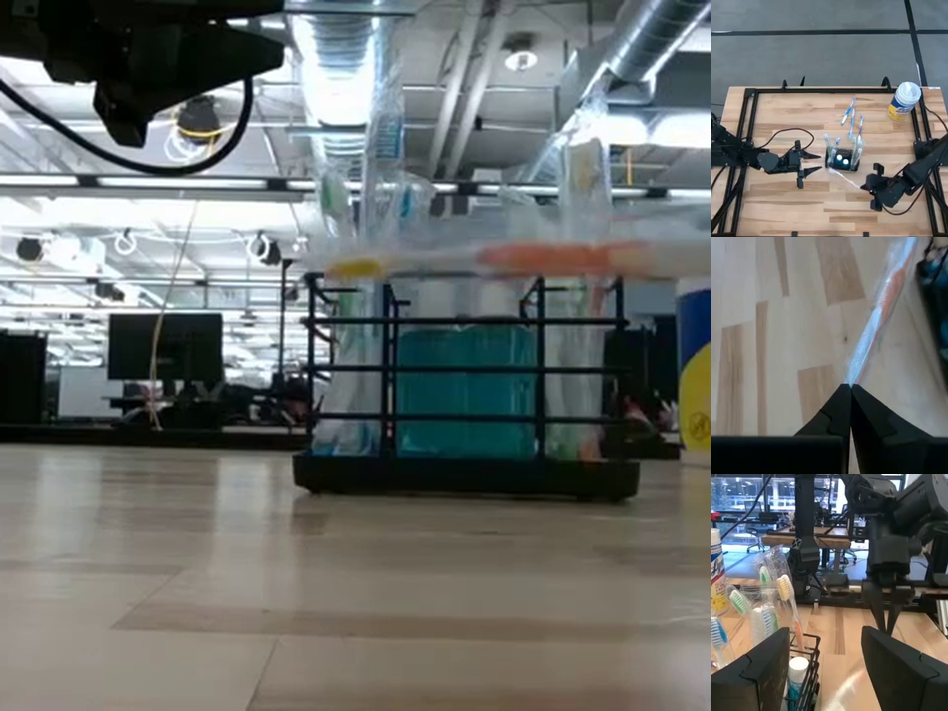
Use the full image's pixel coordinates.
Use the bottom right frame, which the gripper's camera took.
Are my fingertips within 0.3 m of the holder located at [810, 679]? Answer yes or no.
Yes.
